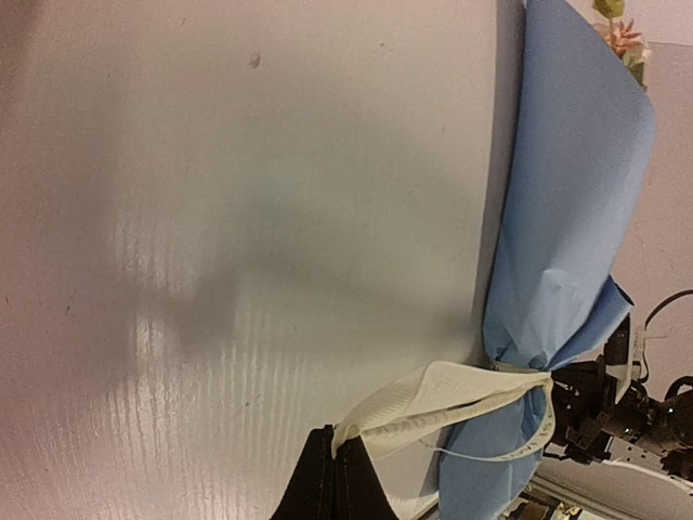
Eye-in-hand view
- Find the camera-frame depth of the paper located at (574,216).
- Looks like 19.5 cm.
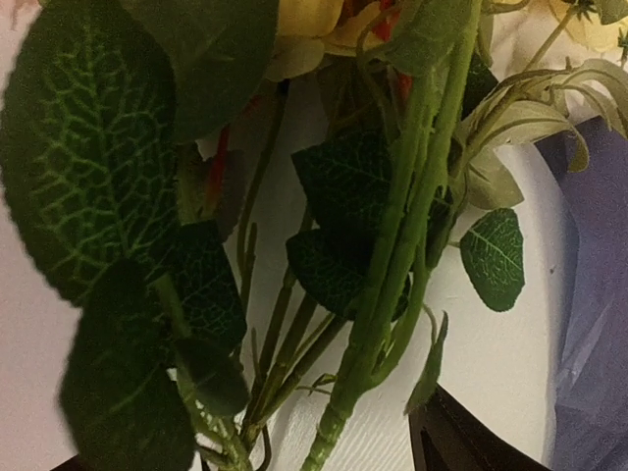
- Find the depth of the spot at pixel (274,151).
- Looks like 10.3 cm.
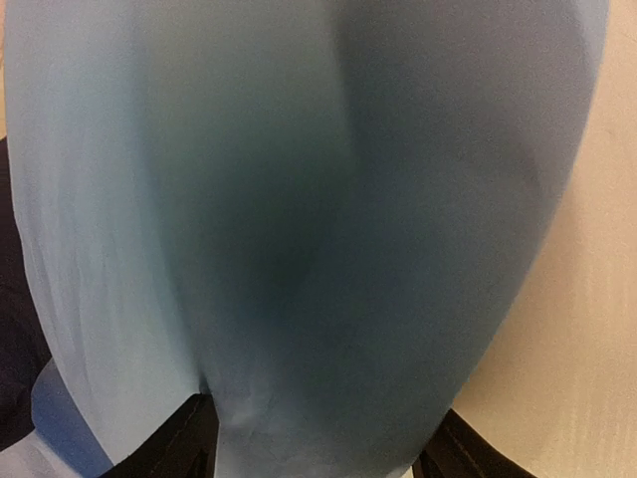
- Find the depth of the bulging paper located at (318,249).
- Looks like 10.2 cm.
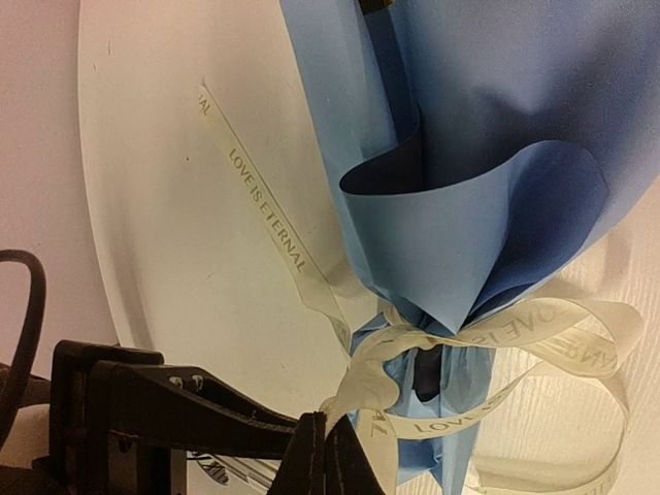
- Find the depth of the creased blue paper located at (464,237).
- Looks like 10.5 cm.
